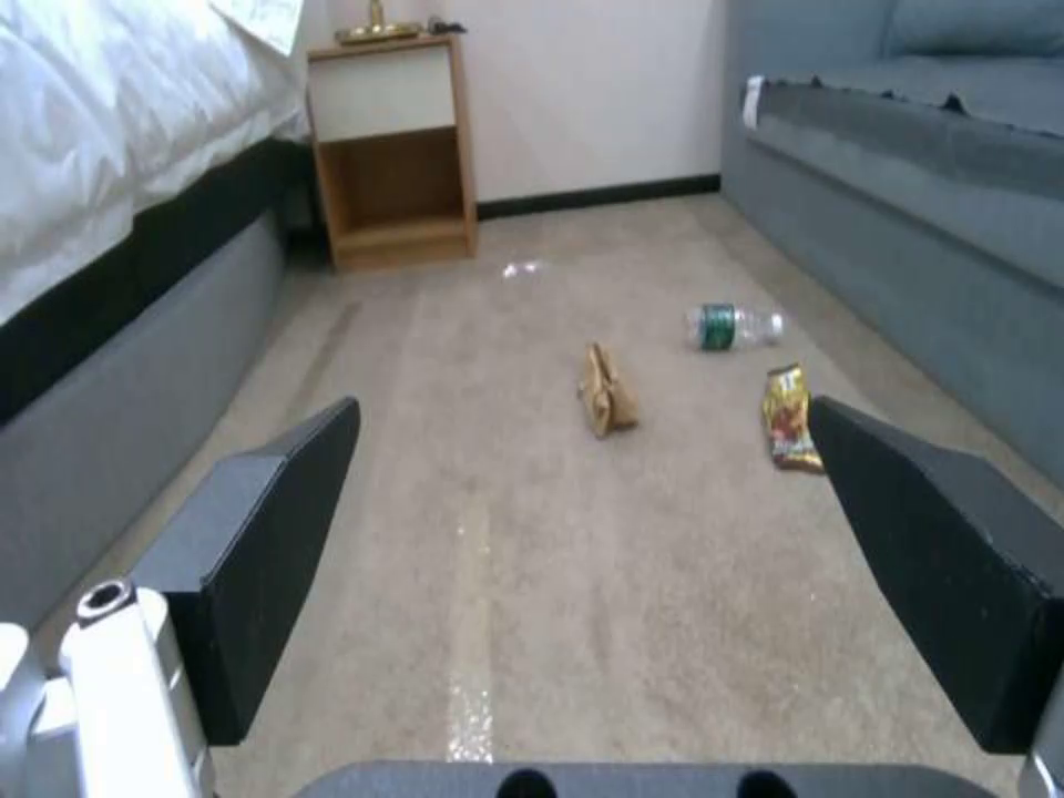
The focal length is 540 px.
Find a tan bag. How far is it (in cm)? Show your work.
Location: (611, 406)
Opposite edges: (587, 346), (620, 428)
Size in the image = sqrt((620 - 587)^2 + (428 - 346)^2) = 88 px
True size: about 14.4 cm
Depth = focal length * true size / size in the image = 540 * 14.4 / 88 = 88.4 cm
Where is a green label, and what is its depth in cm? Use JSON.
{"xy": [718, 317], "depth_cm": 99.2}
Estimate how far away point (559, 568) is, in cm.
64.8
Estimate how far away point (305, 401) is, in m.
1.010
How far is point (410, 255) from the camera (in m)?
1.559
